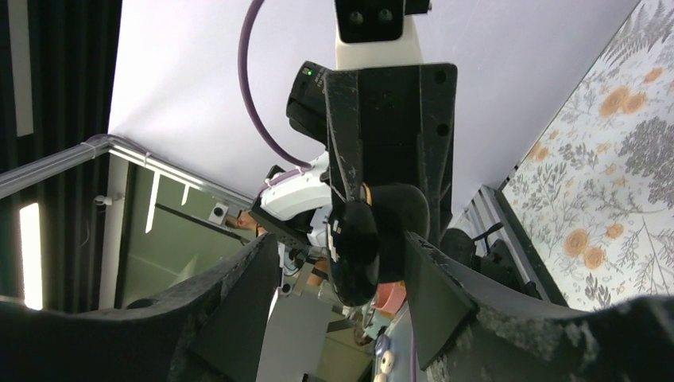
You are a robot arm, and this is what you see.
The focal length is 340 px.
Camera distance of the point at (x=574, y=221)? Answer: ~18.6 in
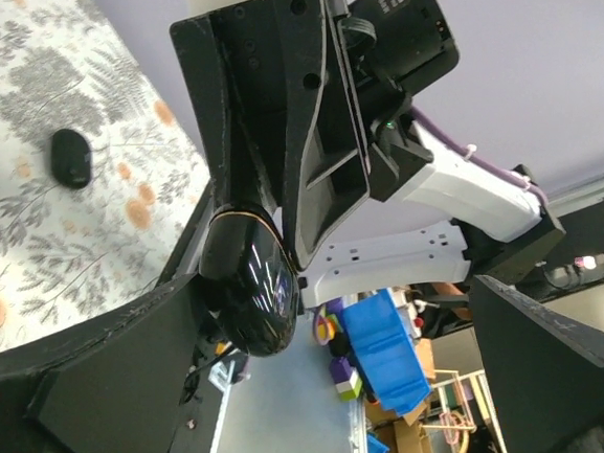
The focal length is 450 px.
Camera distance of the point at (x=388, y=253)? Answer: ~19.8 in
